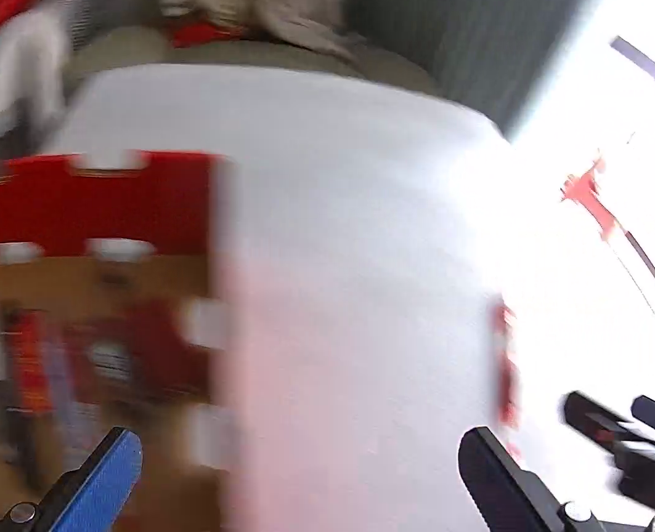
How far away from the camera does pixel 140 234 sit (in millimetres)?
234

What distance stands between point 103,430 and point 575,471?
34.4cm

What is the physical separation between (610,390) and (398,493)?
0.286 meters

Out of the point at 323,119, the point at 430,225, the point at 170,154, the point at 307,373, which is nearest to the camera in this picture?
the point at 170,154

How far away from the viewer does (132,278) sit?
235 millimetres

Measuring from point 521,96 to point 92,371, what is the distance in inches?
38.66

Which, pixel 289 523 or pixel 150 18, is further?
pixel 150 18

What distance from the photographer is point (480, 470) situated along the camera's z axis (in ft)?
0.274

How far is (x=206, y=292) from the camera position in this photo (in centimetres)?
24.6

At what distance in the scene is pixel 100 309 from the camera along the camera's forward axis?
211 millimetres

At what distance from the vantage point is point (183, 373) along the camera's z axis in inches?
7.76

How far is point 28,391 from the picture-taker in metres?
0.158

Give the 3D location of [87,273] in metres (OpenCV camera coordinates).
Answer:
(-0.165, 0.000, 0.226)

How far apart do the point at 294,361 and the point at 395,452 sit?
0.284ft

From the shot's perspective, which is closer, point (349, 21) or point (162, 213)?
point (162, 213)

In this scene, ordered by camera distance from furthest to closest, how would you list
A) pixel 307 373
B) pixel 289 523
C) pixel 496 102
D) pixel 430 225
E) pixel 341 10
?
pixel 341 10 > pixel 496 102 > pixel 430 225 > pixel 307 373 > pixel 289 523

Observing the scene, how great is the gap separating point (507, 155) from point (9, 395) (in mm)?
736

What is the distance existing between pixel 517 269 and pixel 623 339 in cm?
19.7

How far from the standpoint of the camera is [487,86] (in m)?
0.856

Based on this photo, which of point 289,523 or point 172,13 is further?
point 172,13

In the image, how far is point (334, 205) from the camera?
0.347 m

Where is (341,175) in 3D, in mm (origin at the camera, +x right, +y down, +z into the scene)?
(15, -94, 386)

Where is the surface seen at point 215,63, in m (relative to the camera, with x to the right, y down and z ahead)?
(-0.258, -0.509, 0.807)
